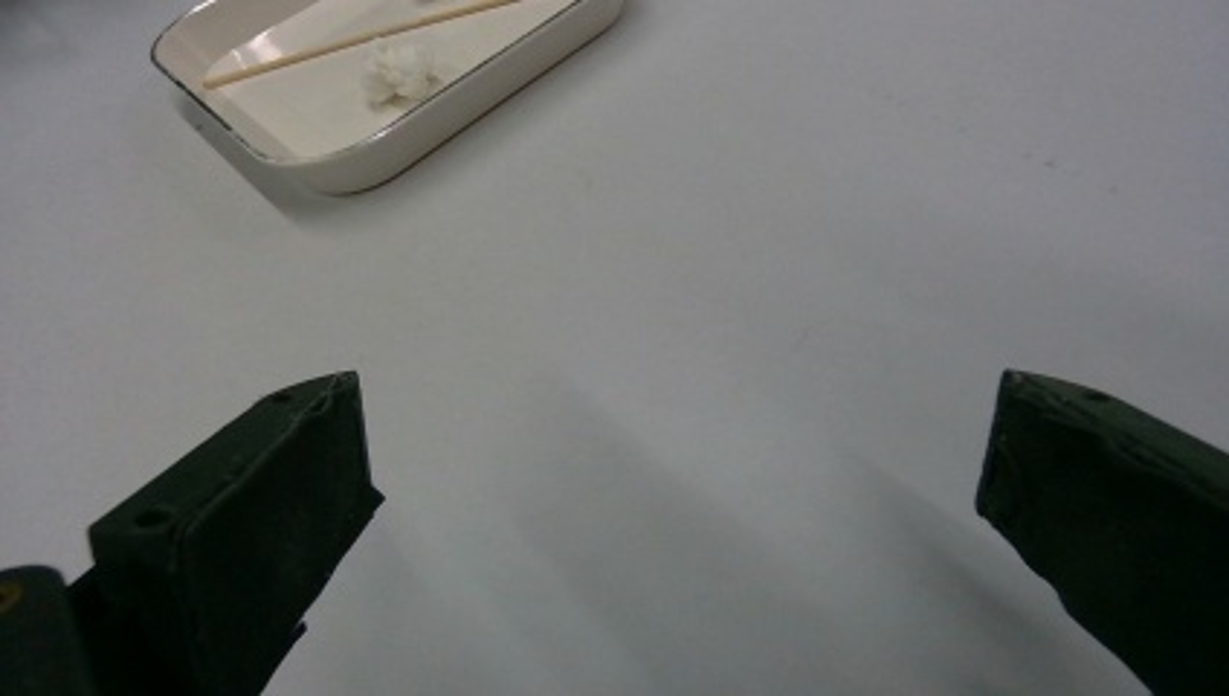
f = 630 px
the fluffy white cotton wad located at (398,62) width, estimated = 2.1 centimetres
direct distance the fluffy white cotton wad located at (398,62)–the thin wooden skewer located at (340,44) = 6.5 centimetres
